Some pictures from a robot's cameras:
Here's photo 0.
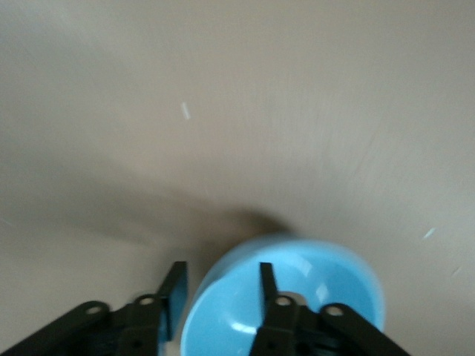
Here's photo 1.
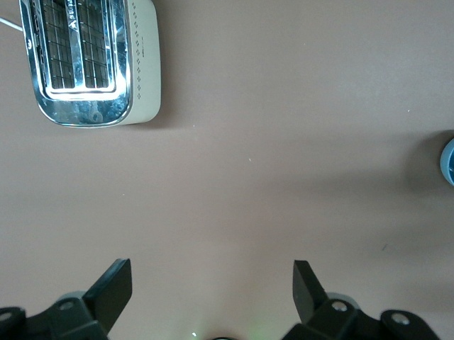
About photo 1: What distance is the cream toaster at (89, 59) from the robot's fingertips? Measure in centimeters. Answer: 40.2
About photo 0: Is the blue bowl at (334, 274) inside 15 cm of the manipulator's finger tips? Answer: Yes
